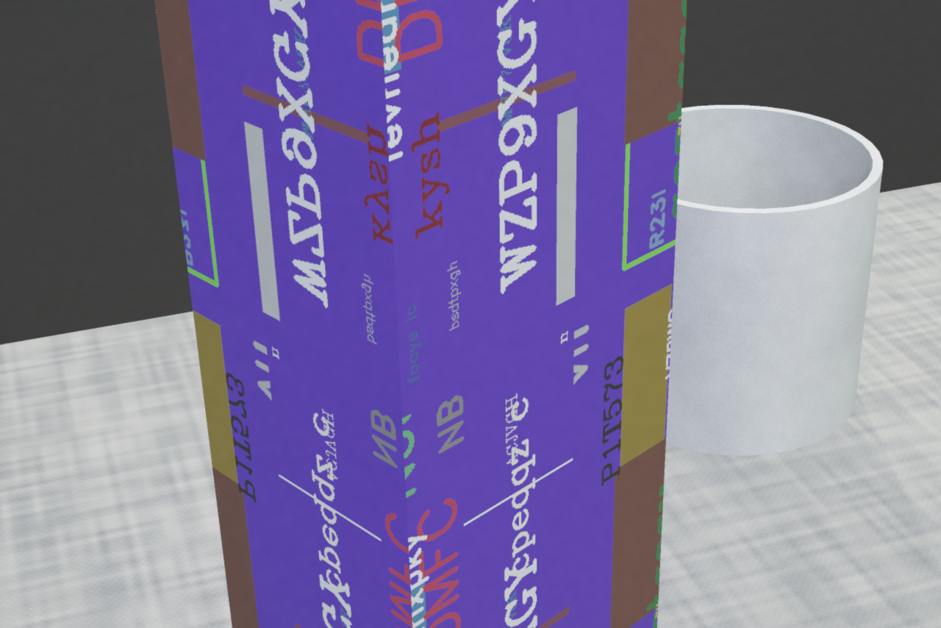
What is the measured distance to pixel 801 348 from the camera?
468 mm

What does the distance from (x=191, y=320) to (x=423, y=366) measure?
311mm

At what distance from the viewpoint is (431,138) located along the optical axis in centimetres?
25.6

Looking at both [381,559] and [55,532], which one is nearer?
[381,559]

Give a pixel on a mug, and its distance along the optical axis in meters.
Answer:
[768,278], 0.454 meters

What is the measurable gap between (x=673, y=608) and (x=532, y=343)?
0.501ft

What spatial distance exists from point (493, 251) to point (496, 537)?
6.4 cm

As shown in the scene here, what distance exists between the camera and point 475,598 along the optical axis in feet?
1.01

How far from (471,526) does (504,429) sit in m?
0.02

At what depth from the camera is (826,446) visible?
0.49 m

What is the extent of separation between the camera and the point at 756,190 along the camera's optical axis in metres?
0.53

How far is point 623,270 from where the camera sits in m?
0.31

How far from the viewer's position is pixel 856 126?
2.68 metres

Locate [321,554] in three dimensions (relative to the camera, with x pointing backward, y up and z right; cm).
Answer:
(-31.3, -4.9, -3.0)

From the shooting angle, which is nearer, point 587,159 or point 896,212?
point 587,159

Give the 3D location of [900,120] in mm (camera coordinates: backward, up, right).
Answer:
(-2701, 342, 760)

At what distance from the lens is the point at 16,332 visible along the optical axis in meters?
2.09

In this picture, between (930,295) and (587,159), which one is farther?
(930,295)
